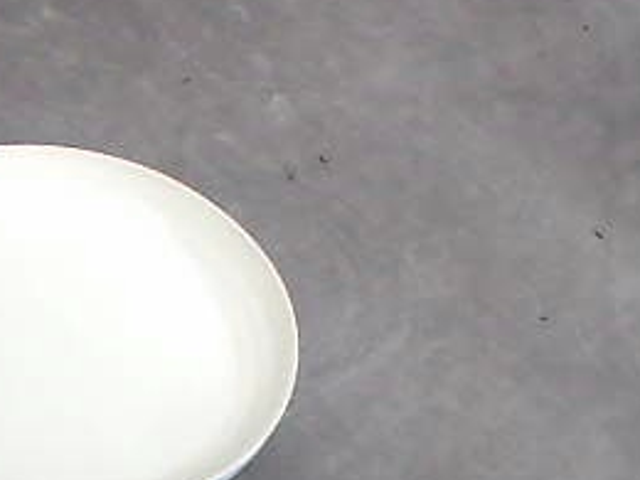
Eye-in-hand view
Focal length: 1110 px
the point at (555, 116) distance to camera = 704 mm
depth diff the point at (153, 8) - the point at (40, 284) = 151 mm
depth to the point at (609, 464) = 540 mm
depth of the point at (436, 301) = 578 mm
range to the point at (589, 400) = 564 mm
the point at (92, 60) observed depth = 624 mm
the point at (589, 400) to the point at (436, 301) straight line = 93 mm
